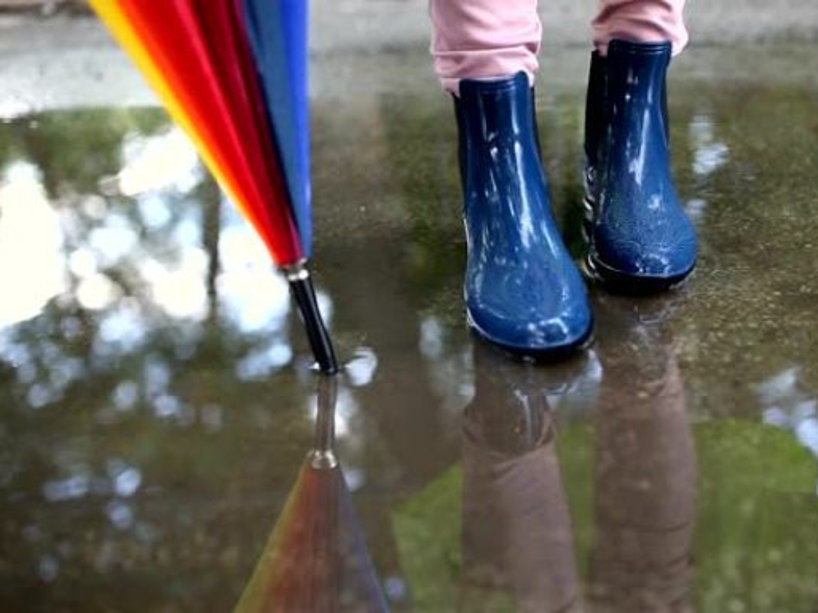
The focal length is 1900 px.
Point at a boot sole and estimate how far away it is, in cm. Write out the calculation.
Location: (534, 351)
Endpoints: (471, 329), (585, 347)
Apparent span = √((585 - 471)² + (347 - 329)²) = 115 px
Actual span ≈ 9.2 cm
Depth = focal length × actual span / apparent span = 1900 × 9.2 / 115 = 152.0 cm
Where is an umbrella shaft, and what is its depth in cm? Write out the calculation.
Location: (313, 323)
Endpoints: (297, 278), (330, 372)
Apparent span = √((330 - 297)² + (372 - 278)²) = 100 px
Actual span ≈ 7.7 cm
Depth = focal length × actual span / apparent span = 1900 × 7.7 / 100 = 146.3 cm
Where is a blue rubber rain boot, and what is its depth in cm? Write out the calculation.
Location: (514, 229)
Endpoints: (485, 82), (539, 356)
Apparent span = √((539 - 485)² + (356 - 82)²) = 279 px
Actual span ≈ 22.5 cm
Depth = focal length × actual span / apparent span = 1900 × 22.5 / 279 = 153.2 cm
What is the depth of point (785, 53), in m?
2.158
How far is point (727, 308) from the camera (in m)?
1.567
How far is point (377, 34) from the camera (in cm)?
225.0
